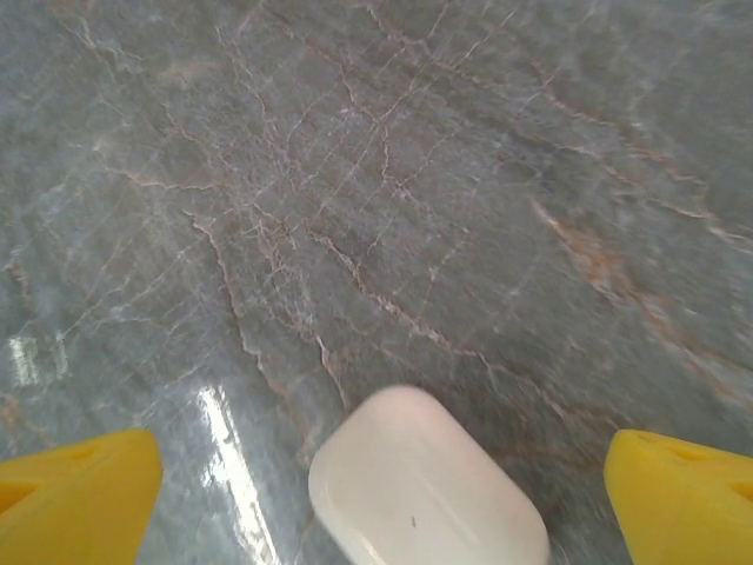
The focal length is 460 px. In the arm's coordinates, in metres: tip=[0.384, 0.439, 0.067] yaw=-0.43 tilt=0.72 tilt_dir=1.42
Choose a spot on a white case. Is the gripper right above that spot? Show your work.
White case: pixel (422, 489)
Spot straight below the gripper: (405, 438)
Gap right in the image ~ 0.005 m
Gap up in the image ~ -0.011 m
Image right, in the arm's axes = (cos(yaw), sin(yaw)) = (cos(-0.43), sin(-0.43)) = (0.909, -0.417)
Image up, in the arm's axes = (-sin(yaw), cos(yaw)) = (0.417, 0.909)
Move = gap right * image right + gap up * image up = 0.005 * (0.909, -0.417) + (-0.011) * (0.417, 0.909) = (0.000, -0.012) m
New position = tip + move = (0.384, 0.439) + (0.000, -0.012) = (0.384, 0.427) m
Distance to move = sqrt(0.000**2 + (-0.012)**2) = 0.012 m
Lined up (within 0.02 m)? 0.012 < 0.02, so yes
